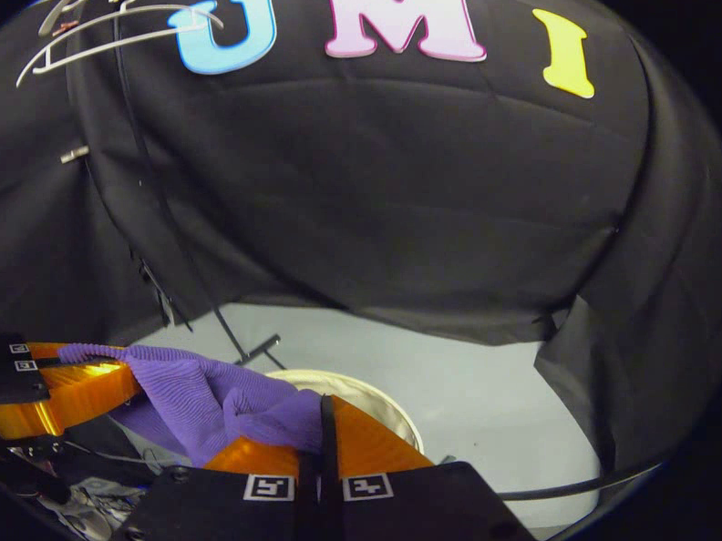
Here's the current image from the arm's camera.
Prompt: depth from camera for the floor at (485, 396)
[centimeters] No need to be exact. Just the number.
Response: 90

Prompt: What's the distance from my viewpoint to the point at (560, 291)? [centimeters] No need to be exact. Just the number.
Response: 86

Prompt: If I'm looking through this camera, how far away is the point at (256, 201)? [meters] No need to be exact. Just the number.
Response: 0.75

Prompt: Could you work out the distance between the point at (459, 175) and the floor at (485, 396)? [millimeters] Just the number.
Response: 838

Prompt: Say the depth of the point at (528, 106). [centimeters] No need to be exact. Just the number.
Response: 46

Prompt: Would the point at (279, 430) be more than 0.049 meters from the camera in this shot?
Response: Yep

